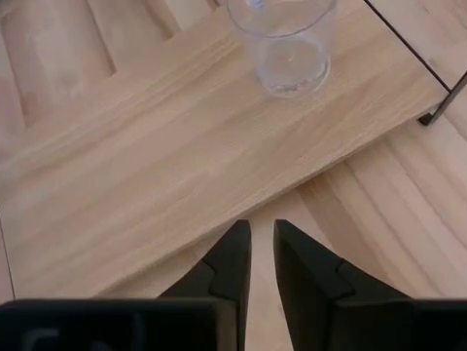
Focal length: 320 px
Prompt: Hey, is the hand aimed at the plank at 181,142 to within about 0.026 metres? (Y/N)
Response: N

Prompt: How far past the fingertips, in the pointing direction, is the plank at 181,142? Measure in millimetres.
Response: 185 millimetres

